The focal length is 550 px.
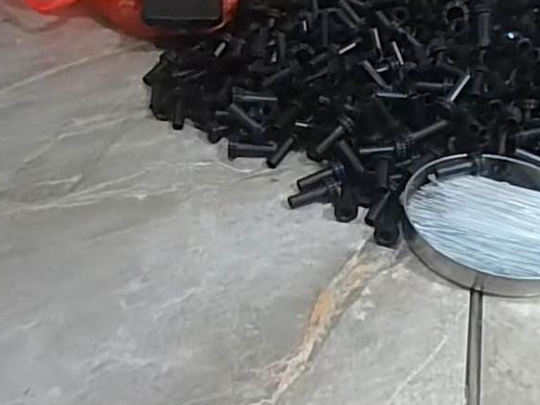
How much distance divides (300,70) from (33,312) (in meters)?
0.280

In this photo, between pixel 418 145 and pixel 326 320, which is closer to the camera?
pixel 326 320

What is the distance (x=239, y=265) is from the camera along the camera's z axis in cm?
39.3

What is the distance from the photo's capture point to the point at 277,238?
40.8cm

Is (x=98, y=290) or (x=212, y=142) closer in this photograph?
(x=98, y=290)

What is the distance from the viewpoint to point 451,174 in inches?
16.60

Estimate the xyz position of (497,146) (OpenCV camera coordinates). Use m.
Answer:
(0.185, -0.046, 0.441)

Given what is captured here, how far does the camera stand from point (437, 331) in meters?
0.362

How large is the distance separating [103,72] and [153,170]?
13.6 cm

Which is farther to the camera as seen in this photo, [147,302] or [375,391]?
[147,302]

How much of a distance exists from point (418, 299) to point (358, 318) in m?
0.045

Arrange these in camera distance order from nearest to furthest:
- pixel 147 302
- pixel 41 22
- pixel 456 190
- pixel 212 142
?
pixel 147 302 → pixel 456 190 → pixel 212 142 → pixel 41 22

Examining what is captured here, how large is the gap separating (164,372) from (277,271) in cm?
9.8

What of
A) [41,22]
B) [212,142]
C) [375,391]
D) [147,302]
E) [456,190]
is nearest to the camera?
[375,391]

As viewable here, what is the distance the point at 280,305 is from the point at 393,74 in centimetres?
23.0

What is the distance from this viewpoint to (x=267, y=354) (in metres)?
0.353

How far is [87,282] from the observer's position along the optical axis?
38.4cm

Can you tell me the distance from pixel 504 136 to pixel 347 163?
0.132 metres

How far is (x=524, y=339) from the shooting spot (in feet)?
1.175

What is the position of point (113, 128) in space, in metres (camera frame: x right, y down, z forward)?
(-0.134, -0.065, 0.479)

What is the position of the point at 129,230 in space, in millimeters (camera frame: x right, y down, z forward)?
(-102, 20, 412)

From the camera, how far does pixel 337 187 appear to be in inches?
16.65

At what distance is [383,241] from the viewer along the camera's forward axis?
1.308 ft
